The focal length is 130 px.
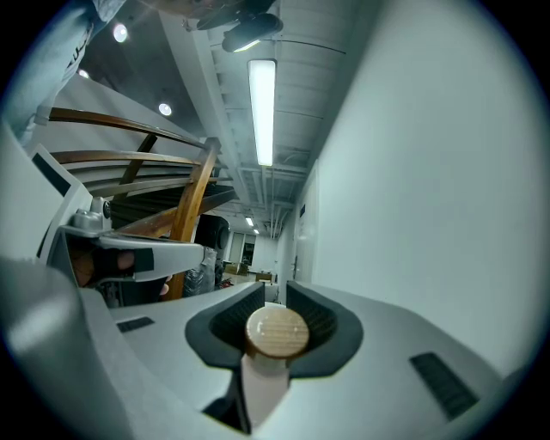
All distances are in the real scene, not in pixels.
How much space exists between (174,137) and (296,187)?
2006 mm

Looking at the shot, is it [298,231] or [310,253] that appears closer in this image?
[310,253]

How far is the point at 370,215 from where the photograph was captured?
44.7 centimetres

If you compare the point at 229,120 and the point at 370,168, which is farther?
the point at 229,120

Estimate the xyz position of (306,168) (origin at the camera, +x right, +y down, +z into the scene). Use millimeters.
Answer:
(442, -766, 1780)

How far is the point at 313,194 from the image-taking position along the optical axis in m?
1.32

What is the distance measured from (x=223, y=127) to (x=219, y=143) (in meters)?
0.20

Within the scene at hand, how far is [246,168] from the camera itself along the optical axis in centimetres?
183.1

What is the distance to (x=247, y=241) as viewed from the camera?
4036 millimetres

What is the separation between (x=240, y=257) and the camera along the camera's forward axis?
13.050ft

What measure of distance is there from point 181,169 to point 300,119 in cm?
269.5

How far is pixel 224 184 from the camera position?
9.457ft

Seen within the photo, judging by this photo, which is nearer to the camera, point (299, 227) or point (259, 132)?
point (259, 132)

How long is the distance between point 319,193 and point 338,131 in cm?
52.7

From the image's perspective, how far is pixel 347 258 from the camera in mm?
573

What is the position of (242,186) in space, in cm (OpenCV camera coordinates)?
(-61.8, -65.3, 235.1)

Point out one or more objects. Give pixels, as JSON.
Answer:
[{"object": "round wooden lid", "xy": [277, 333]}]

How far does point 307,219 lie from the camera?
1465 millimetres
